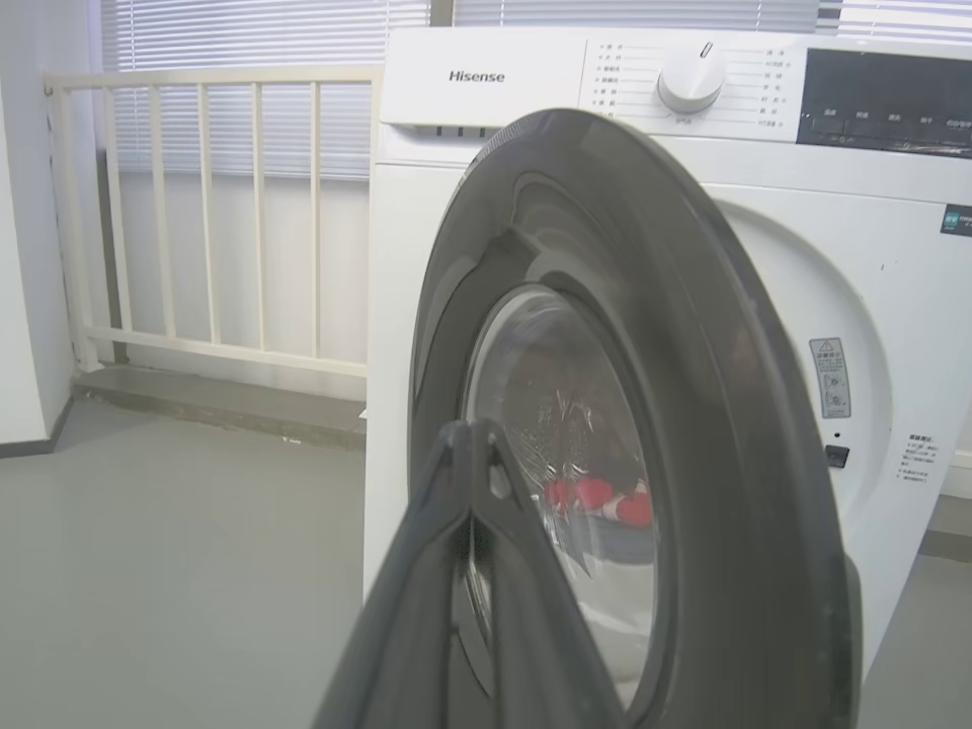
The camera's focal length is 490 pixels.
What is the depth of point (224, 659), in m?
0.772
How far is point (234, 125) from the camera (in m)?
1.524
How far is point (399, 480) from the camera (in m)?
0.594
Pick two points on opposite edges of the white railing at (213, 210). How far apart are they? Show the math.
Physical size ~ 93.0 cm
Endpoints: (213, 69), (213, 355)
Size in the image = 355 - 69 = 286 px
